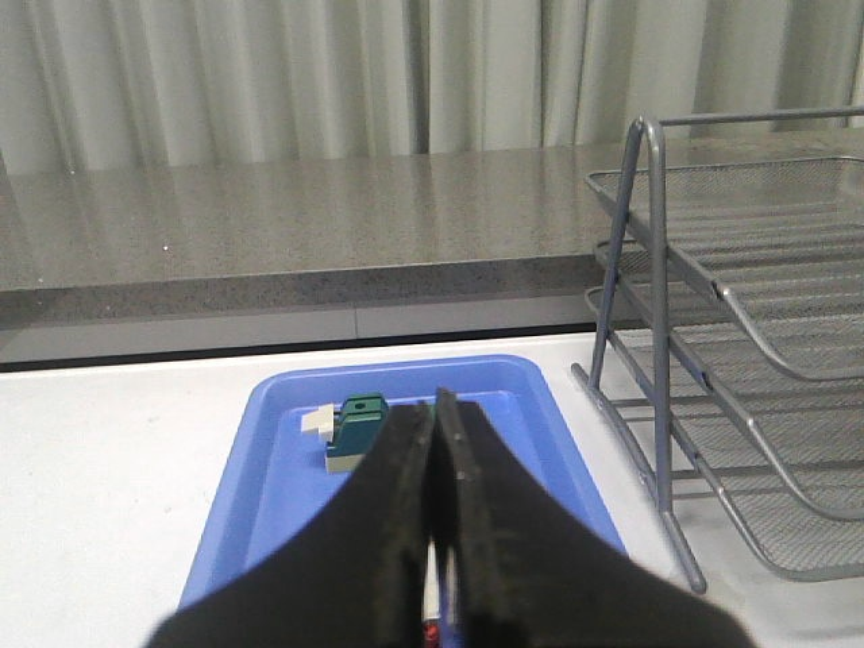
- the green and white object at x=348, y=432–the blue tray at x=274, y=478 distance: 7.2 cm
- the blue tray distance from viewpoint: 52.5 cm
